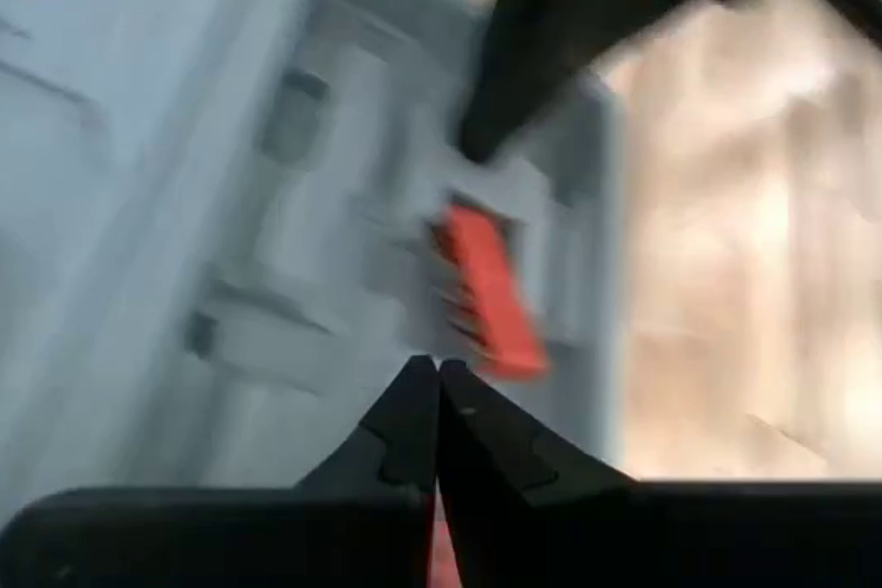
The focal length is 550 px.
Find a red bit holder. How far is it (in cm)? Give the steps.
Position in the image: (477, 253)
Opposite edges: (450, 208), (514, 379)
Span in the image = sqrt((514 - 450)^2 + (379 - 208)^2) = 183 px
Physical span ≈ 4.8 cm
Distance = focal length * physical span / span in the image = 550 * 4.8 / 183 = 14.4 cm
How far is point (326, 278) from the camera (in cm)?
13.4
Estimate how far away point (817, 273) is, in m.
0.254
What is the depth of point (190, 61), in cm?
14.0
